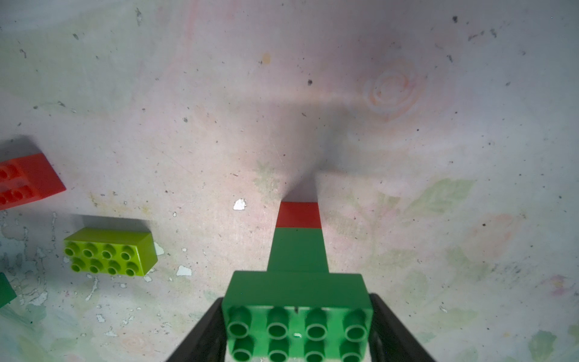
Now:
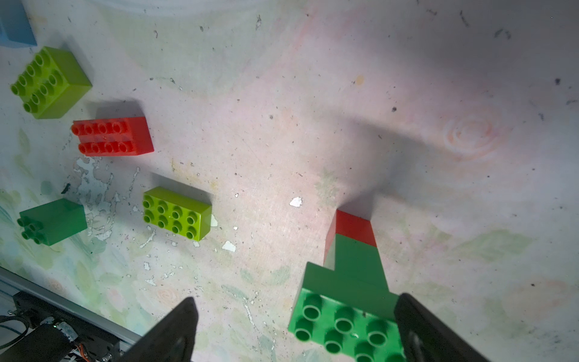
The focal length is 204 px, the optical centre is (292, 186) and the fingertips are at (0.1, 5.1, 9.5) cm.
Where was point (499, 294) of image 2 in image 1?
[457, 242]
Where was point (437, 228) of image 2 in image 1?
[385, 194]
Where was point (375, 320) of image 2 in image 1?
[310, 311]
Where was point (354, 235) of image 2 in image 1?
[297, 224]
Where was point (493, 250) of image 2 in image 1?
[441, 201]
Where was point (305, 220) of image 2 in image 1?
[255, 221]
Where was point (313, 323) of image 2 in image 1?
[251, 338]
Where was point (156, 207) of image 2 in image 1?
[82, 252]
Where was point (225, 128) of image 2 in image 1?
[139, 143]
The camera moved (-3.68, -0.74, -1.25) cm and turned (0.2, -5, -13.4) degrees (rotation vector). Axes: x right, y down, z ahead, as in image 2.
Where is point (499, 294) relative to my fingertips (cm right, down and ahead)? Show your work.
In image 1: (457, 242)
Lens distortion: small
With the camera's turn undone = (457, 242) rotated by (-0.2, 5, 13.4) degrees = (469, 289)
Disparity in x = 469 - 499 = -30 px
Pixels from centre = 469 - 292 = 177 px
Depth = (focal length * move right - pixels from centre * move ahead) / disparity = (204 * (-3.68) - 177 * (-1.25)) / (-30) = (-750.72 - (-221.25)) / (-30) = -529.47 / (-30) = 17.6 cm
Right of the camera ≈ 18.0 cm
Down from the camera ≈ 8.8 cm
From the fingertips = (right, down, depth) - fingertips = (18.0, 8.8, 17.6) - (0.1, 5.1, 9.5) = (17.9, 3.7, 8.1) cm
Is that point where the fingertips would close? no
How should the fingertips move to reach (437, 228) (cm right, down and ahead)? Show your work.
In image 1: (385, 194)
Lens distortion: small
With the camera's turn undone = (385, 194) rotated by (-0.2, 5, 13.4) degrees = (403, 220)
Disparity in x = 403 - 437 = -34 px
Pixels from centre = 403 - 292 = 111 px
Depth = (focal length * move right - pixels from centre * move ahead) / disparity = (204 * (-3.68) - 111 * (-1.25)) / (-34) = (-750.72 - (-138.75)) / (-34) = -611.97 / (-34) = 18.0 cm
Right of the camera ≈ 12.8 cm
Down from the camera ≈ 3.4 cm
From the fingertips = (right, down, depth) - fingertips = (12.8, 3.4, 18.0) - (0.1, 5.1, 9.5) = (12.7, -1.7, 8.5) cm
Is that point where the fingertips would close? no
